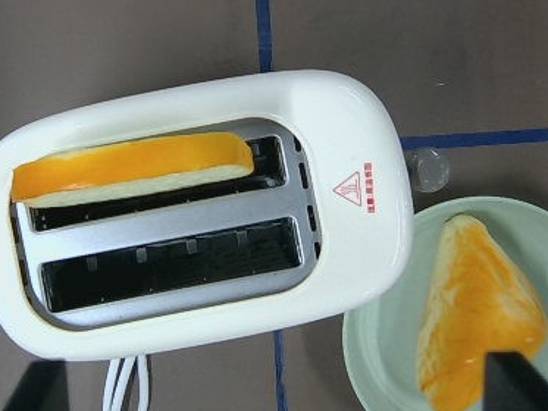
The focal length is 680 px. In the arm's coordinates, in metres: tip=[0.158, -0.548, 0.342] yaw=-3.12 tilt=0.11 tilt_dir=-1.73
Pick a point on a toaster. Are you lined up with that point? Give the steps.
Toaster: pixel (291, 244)
Where the gripper would land: (238, 231)
Offset right in the image ≈ 0.027 m
Offset up in the image ≈ -0.006 m
Image right, in the arm's axes = (cos(yaw), sin(yaw)) = (cos(-3.12), sin(-3.12)) = (-1.000, -0.022)
Image up, in the arm's axes = (-sin(yaw), cos(yaw)) = (0.022, -1.000)
Move = offset right × image right + offset up × image up = 0.027 × (-1.000, -0.022) + (-0.006) × (0.022, -1.000) = (-0.027, 0.005) m
Target = tip + move = (0.158, -0.548) + (-0.027, 0.005) = (0.131, -0.543) m
Length of the move = √((-0.027)² + 0.005²) = 0.027 m
Lined up (within 0.02 m)? 0.027 ≥ 0.02, so no
